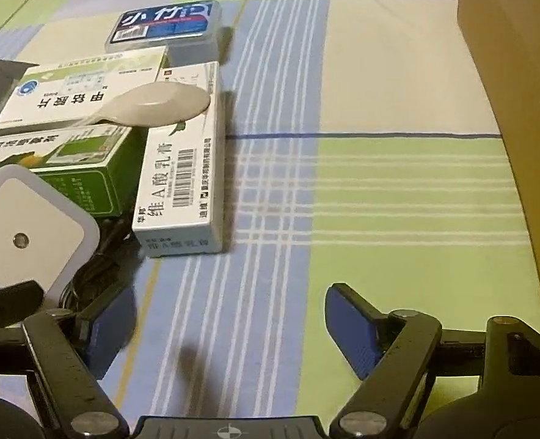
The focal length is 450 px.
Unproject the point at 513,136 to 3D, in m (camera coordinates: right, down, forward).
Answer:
(0.136, -0.043, 0.226)

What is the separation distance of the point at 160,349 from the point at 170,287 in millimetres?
32

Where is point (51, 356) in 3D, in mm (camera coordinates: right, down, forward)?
(-39, 26, 73)

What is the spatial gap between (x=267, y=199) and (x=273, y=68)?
11.5 centimetres

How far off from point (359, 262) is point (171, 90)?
0.137 meters

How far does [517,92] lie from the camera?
0.212m

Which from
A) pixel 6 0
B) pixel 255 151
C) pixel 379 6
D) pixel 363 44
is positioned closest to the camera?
pixel 255 151

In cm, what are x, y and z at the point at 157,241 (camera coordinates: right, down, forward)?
(-5.3, 1.1, 21.3)

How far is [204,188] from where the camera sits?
215 millimetres

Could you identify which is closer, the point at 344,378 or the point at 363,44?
the point at 344,378

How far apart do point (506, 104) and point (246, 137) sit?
15.6cm

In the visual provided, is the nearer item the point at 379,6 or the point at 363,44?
the point at 363,44

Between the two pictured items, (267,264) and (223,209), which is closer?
(267,264)

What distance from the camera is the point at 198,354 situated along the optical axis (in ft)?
0.631

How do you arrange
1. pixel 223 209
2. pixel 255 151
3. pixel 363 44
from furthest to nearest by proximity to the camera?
pixel 363 44, pixel 255 151, pixel 223 209

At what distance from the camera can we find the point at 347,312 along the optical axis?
12.2cm

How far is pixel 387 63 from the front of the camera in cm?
29.8

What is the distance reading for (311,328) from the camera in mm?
196

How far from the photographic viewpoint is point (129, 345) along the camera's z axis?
0.197 m

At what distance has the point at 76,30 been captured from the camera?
378mm

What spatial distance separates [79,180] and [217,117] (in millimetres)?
85

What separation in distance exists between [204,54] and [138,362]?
0.215m

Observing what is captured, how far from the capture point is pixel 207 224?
0.672 ft
